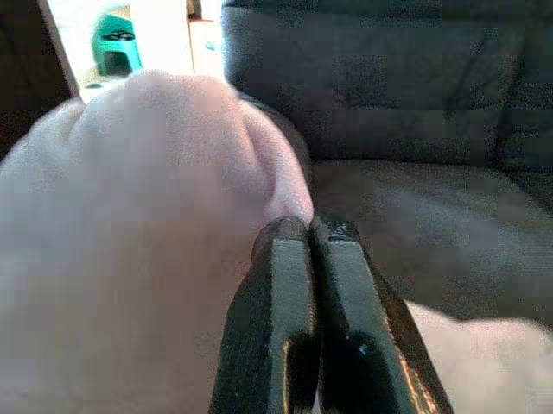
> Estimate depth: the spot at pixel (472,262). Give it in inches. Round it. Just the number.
21
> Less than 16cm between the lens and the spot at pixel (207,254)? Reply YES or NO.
YES
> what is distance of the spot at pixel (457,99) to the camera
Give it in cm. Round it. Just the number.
77
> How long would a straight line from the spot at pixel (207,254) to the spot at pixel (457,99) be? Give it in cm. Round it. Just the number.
82
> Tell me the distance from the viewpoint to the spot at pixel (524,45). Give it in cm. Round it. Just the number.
75
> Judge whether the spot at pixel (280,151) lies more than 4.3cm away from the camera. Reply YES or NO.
YES
